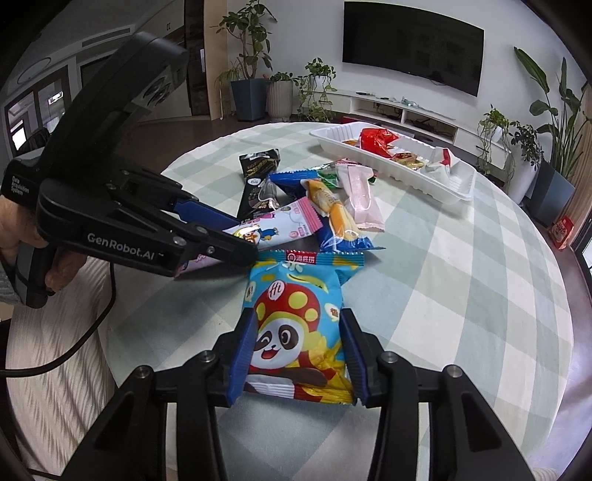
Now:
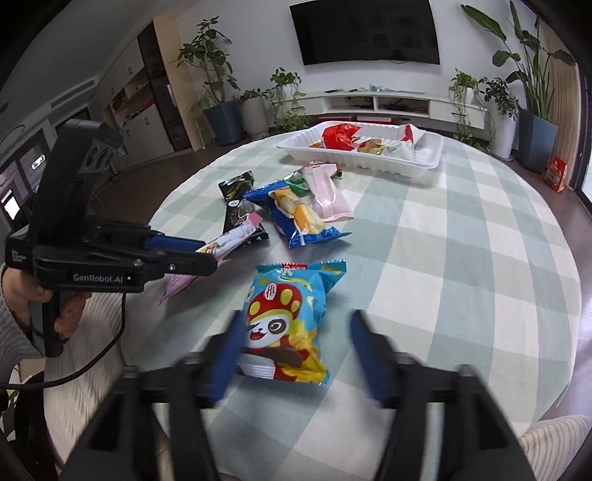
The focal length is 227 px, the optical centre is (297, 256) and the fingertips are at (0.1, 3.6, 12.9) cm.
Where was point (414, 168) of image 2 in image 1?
[448, 195]
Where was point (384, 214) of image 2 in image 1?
[415, 236]
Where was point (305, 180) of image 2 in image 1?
[338, 177]
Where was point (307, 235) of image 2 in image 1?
[340, 240]
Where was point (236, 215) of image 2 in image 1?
[256, 196]
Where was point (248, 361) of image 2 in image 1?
[263, 381]
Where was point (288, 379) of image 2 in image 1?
[311, 399]
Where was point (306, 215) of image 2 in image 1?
[342, 218]
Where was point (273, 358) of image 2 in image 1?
[291, 378]
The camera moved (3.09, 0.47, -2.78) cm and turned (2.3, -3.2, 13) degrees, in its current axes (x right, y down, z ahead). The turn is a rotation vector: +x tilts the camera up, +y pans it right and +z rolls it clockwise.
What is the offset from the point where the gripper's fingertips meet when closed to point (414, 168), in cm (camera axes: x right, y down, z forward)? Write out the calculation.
In image 1: (448, 195)
Lens distortion: too large to triangulate
Depth ≈ 25.3 cm
Right of the camera ≈ 15.4 cm
Down from the camera ≈ -11.6 cm
From the fingertips = (right, down, depth) − fingertips = (15.4, -11.6, 25.3) − (0.1, 3.6, 12.9) = (15.3, -15.2, 12.4) cm
Is that point where the fingertips would close? no
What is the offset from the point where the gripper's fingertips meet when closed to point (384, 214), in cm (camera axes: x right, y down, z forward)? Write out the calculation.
In image 1: (415, 236)
Lens distortion: too large to triangulate
Depth ≈ 23.3 cm
Right of the camera ≈ 9.6 cm
Down from the camera ≈ -4.6 cm
From the fingertips = (right, down, depth) − fingertips = (9.6, -4.6, 23.3) − (0.1, 3.6, 12.9) = (9.5, -8.2, 10.4) cm
Is that point where the fingertips would close? no
